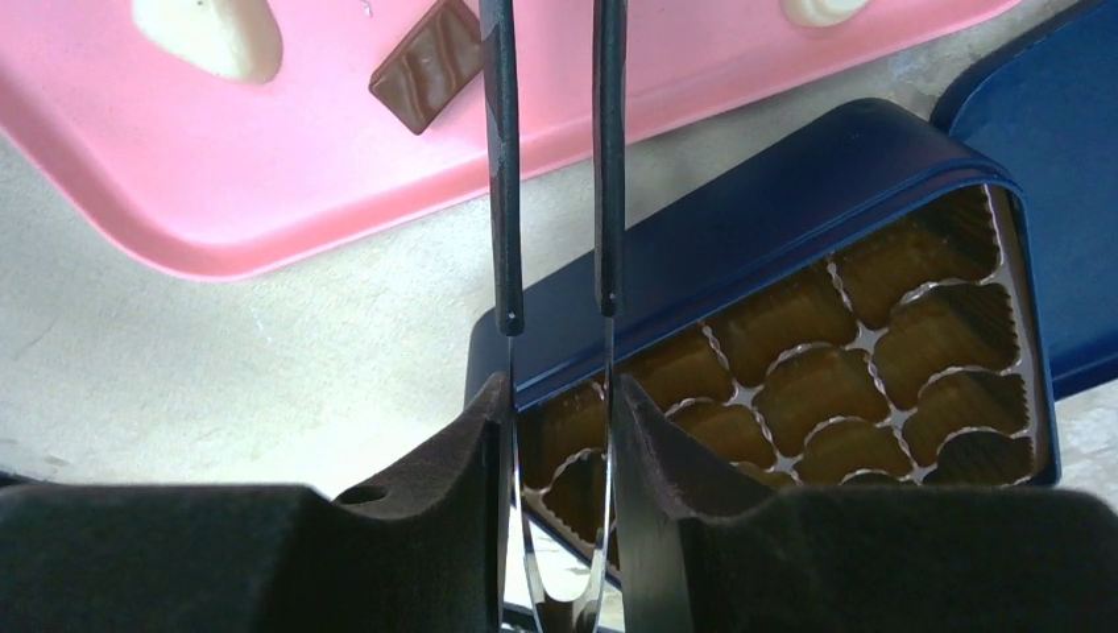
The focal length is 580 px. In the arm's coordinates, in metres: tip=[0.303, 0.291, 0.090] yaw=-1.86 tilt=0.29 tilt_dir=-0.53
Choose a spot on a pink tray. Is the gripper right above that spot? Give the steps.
Pink tray: at (227, 177)
Spot straight below the gripper: (550, 247)
Gap right in the picture: about -0.104 m
Gap up in the picture: about 0.032 m
Picture right, in the arm's axes = (cos(yaw), sin(yaw)) = (cos(-1.86), sin(-1.86)) = (-0.285, -0.958)
Picture up, in the arm's axes = (-sin(yaw), cos(yaw)) = (0.958, -0.285)
Move = gap right * picture right + gap up * picture up = -0.104 * (-0.285, -0.958) + 0.032 * (0.958, -0.285) = (0.060, 0.091) m
Target = tip + move = (0.303, 0.291) + (0.060, 0.091) = (0.363, 0.382) m
Length of the move = sqrt(0.060^2 + 0.091^2) = 0.109 m
Lined up (within 0.02 m)? 0.109 >= 0.02, so no
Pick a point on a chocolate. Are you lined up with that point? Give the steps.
Chocolate: at (433, 65)
Spot straight below the gripper: (550, 247)
Gap right in the picture: about -0.031 m
Gap up in the picture: about 0.067 m
Picture right, in the arm's axes = (cos(yaw), sin(yaw)) = (cos(-1.86), sin(-1.86)) = (-0.285, -0.958)
Picture up, in the arm's axes = (-sin(yaw), cos(yaw)) = (0.958, -0.285)
Move = gap right * picture right + gap up * picture up = -0.031 * (-0.285, -0.958) + 0.067 * (0.958, -0.285) = (0.073, 0.011) m
Target = tip + move = (0.303, 0.291) + (0.073, 0.011) = (0.376, 0.302) m
Length of the move = sqrt(0.073^2 + 0.011^2) = 0.074 m
Lined up (within 0.02 m)? 0.074 >= 0.02, so no
